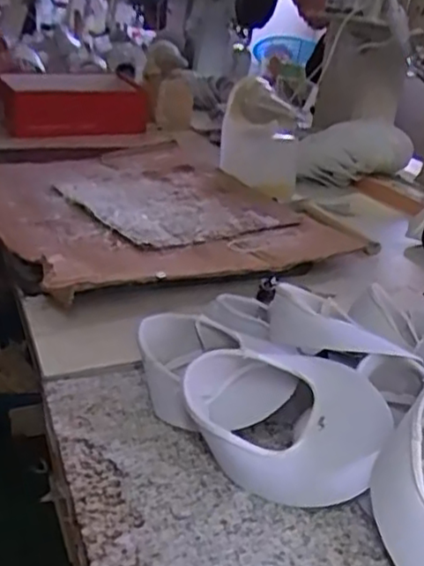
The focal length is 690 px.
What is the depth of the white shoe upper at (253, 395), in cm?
52.9
